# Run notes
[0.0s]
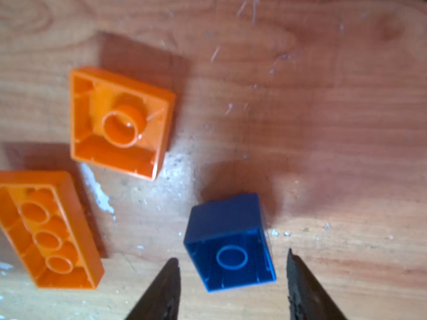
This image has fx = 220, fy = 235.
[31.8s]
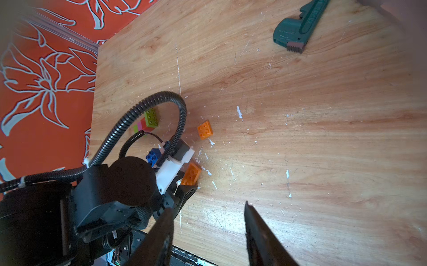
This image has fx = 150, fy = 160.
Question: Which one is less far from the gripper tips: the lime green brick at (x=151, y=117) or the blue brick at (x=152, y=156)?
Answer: Of the lime green brick at (x=151, y=117) and the blue brick at (x=152, y=156), the one the claw is nearest to is the blue brick.

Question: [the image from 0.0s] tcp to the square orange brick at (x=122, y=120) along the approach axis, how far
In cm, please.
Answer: Ignoring sideways offset, the square orange brick at (x=122, y=120) is ahead of the fingertips along the gripper's axis by 1.4 cm.

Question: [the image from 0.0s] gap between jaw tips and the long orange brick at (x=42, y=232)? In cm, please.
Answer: The separation between the fingertips and the long orange brick at (x=42, y=232) measures 9.4 cm.

